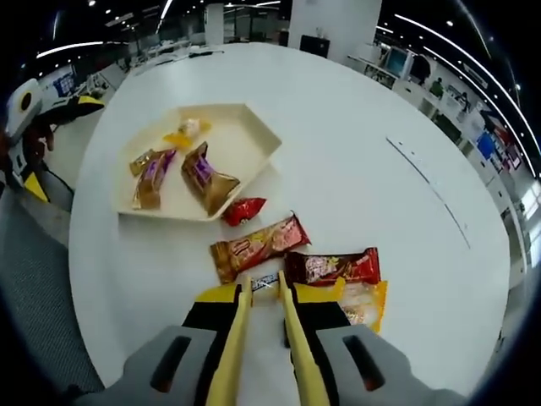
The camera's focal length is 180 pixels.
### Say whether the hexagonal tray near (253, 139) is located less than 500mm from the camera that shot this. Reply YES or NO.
YES

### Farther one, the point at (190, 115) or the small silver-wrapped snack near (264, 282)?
point at (190, 115)

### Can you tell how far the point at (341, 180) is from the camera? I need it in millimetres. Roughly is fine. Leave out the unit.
208

